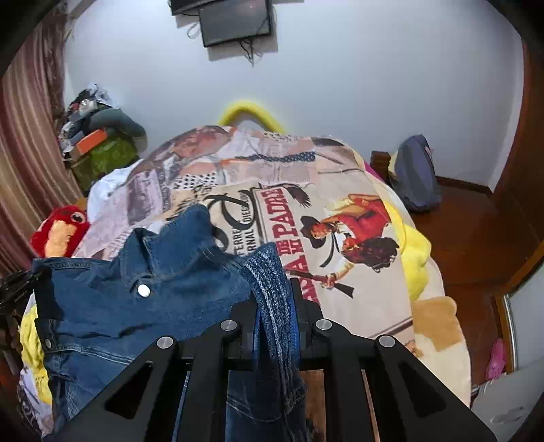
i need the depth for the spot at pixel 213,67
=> Around 94.9 cm
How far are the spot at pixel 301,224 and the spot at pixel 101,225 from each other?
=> Around 54.5 cm
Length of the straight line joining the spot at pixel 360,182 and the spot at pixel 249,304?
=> Around 41.1 cm
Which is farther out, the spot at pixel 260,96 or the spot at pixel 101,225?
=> The spot at pixel 260,96
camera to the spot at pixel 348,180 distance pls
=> Around 42.5 cm
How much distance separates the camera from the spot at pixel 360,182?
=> Around 42.4 cm
